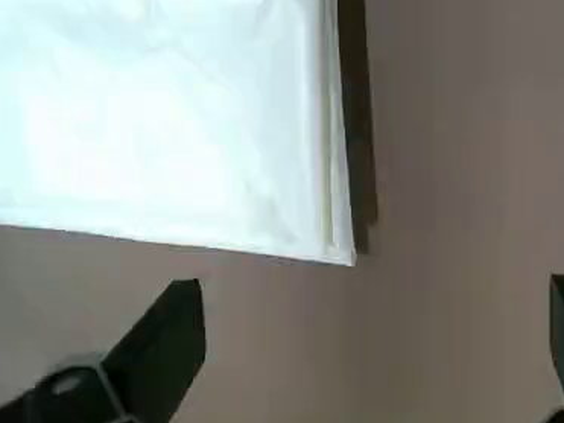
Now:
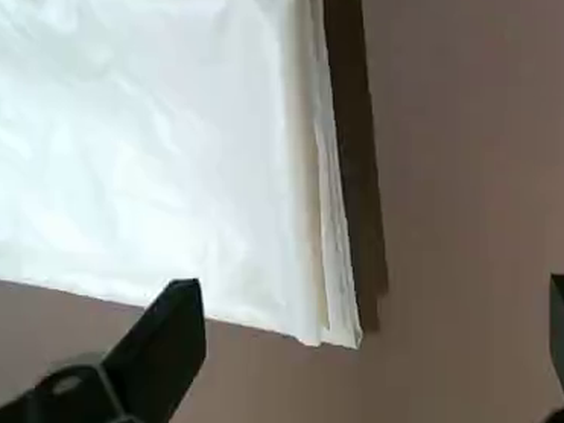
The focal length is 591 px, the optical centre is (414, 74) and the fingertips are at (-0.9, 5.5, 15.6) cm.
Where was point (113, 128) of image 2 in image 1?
[163, 95]
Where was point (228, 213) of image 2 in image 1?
[256, 162]
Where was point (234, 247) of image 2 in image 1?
[260, 189]
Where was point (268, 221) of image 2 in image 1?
[288, 166]
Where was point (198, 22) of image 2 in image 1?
[242, 10]
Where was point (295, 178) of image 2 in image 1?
[313, 132]
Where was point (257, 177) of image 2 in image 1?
[282, 131]
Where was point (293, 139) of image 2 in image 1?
[313, 100]
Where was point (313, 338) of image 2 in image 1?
[320, 260]
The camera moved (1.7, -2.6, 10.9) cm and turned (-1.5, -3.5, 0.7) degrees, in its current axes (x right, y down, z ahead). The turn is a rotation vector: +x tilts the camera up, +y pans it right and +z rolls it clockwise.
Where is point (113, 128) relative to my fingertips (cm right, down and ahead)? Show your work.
Match in image 1: (163, 95)
Lens distortion: small
Corrected for the turn = (163, 95) rotated by (1.5, 3.5, -0.7) degrees = (205, 82)
Parallax in x = 205 - 113 = 92 px
Pixels from centre = 205 - 414 = -209 px
Depth = (focal length × move right - pixels from centre × move ahead) / parallax = (591 × 1.7 - (-209) × 10.9) / 92 = (1004.7 - (-2278.1)) / 92 = 3282.8 / 92 = 35.7 cm
Right of the camera = (x - centre x) × depth / focal length = (113 - 414) × 35.7 / 591 = -18.2 cm
Down from the camera = (y - centre y) × depth / focal length = (128 - 74) × 35.7 / 591 = 3.3 cm
Offset = (right, down, depth) - fingertips = (-18.2, 3.3, 35.7) - (-0.9, 5.5, 15.6) = (-17.3, -2.2, 20.1) cm
Between the fingers? no
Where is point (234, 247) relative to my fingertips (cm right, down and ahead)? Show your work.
Match in image 1: (260, 189)
Lens distortion: small
Corrected for the turn = (260, 189) rotated by (1.5, 3.5, -0.7) degrees = (300, 173)
Parallax in y = 173 - 247 = -74 px
Pixels from centre = 173 - 74 = 99 px
Depth = (focal length × move down - pixels from centre × move ahead) / parallax = (591 × (-2.6) - 99 × 10.9) / (-74) = (-1536.6 - 1079.1) / (-74) = -2615.7 / (-74) = 35.3 cm
Right of the camera = (x - centre x) × depth / focal length = (234 - 414) × 35.3 / 591 = -10.8 cm
Down from the camera = (y - centre y) × depth / focal length = (247 - 74) × 35.3 / 591 = 10.3 cm
Offset = (right, down, depth) - fingertips = (-10.8, 10.3, 35.3) - (-0.9, 5.5, 15.6) = (-9.9, 4.8, 19.7) cm
Between the fingers? no
